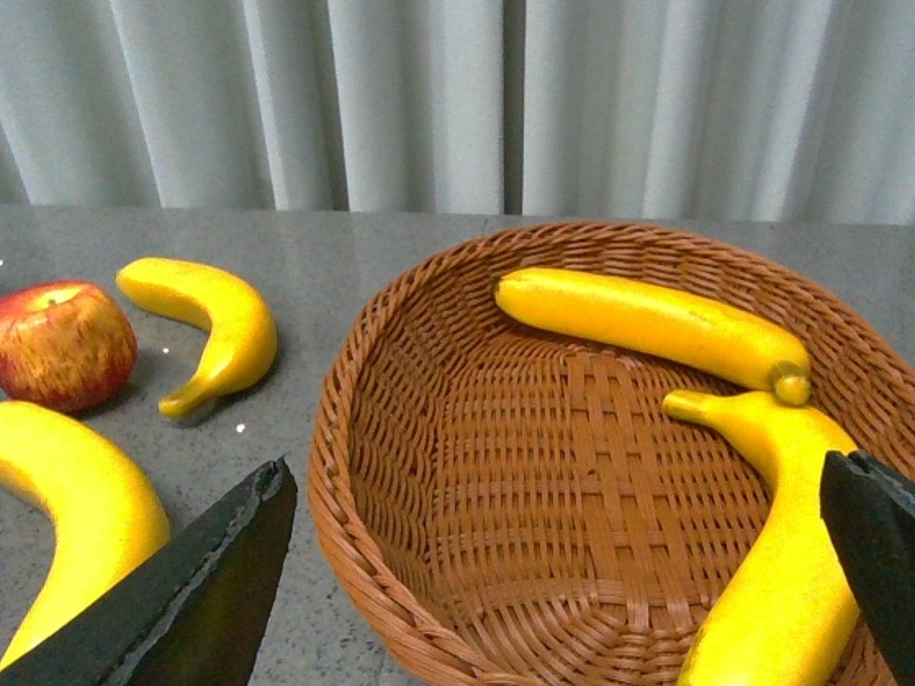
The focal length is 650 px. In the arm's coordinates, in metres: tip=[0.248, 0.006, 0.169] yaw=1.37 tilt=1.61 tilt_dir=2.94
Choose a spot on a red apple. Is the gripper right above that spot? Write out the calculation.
Red apple: at (61, 349)
Going straight down, the gripper lands: below the image
Error right in the image ≈ -0.233 m
Error up in the image ≈ 0.216 m
Image right, in the arm's axes = (cos(yaw), sin(yaw)) = (cos(1.37), sin(1.37)) = (0.199, 0.980)
Image up, in the arm's axes = (-sin(yaw), cos(yaw)) = (-0.980, 0.199)
Move = error right · image right + error up · image up = -0.233 · (0.199, 0.980) + 0.216 · (-0.980, 0.199) = (-0.258, -0.185) m
New position = tip + move = (0.248, 0.006) + (-0.258, -0.185) = (-0.010, -0.179) m
Distance to move = √((-0.258)² + (-0.185)²) = 0.317 m
Lined up (within 0.02 m)? 0.317 ≥ 0.02, so no
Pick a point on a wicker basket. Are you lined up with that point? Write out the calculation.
Wicker basket: at (537, 537)
Going straight down, the gripper lands: below the image
Error right in the image ≈ 0.011 m
Error up in the image ≈ 0.124 m
Image right, in the arm's axes = (cos(yaw), sin(yaw)) = (cos(1.37), sin(1.37)) = (0.199, 0.980)
Image up, in the arm's axes = (-sin(yaw), cos(yaw)) = (-0.980, 0.199)
Move = error right · image right + error up · image up = 0.011 · (0.199, 0.980) + 0.124 · (-0.980, 0.199) = (-0.119, 0.035) m
New position = tip + move = (0.248, 0.006) + (-0.119, 0.035) = (0.129, 0.041) m
Distance to move = √((-0.119)² + 0.035²) = 0.124 m
Lined up (within 0.02 m)? 0.124 ≥ 0.02, so no
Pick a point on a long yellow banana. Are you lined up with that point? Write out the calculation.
Long yellow banana: at (38, 452)
Going straight down, the gripper lands: below the image
Error right in the image ≈ -0.208 m
Error up in the image ≈ 0.149 m
Image right, in the arm's axes = (cos(yaw), sin(yaw)) = (cos(1.37), sin(1.37)) = (0.199, 0.980)
Image up, in the arm's axes = (-sin(yaw), cos(yaw)) = (-0.980, 0.199)
Move = error right · image right + error up · image up = -0.208 · (0.199, 0.980) + 0.149 · (-0.980, 0.199) = (-0.187, -0.174) m
New position = tip + move = (0.248, 0.006) + (-0.187, -0.174) = (0.061, -0.168) m
Distance to move = √((-0.187)² + (-0.174)²) = 0.255 m
Lined up (within 0.02 m)? 0.255 ≥ 0.02, so no
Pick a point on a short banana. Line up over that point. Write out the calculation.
Short banana: at (707, 334)
Going straight down, the gripper lands: below the image
Error right in the image ≈ 0.107 m
Error up in the image ≈ 0.223 m
Image right, in the arm's axes = (cos(yaw), sin(yaw)) = (cos(1.37), sin(1.37)) = (0.199, 0.980)
Image up, in the arm's axes = (-sin(yaw), cos(yaw)) = (-0.980, 0.199)
Move = error right · image right + error up · image up = 0.107 · (0.199, 0.980) + 0.223 · (-0.980, 0.199) = (-0.197, 0.149) m
New position = tip + move = (0.248, 0.006) + (-0.197, 0.149) = (0.051, 0.155) m
Distance to move = √((-0.197)² + 0.149²) = 0.247 m
Already lined up (within 0.02 m)? 0.247 ≥ 0.02, so no
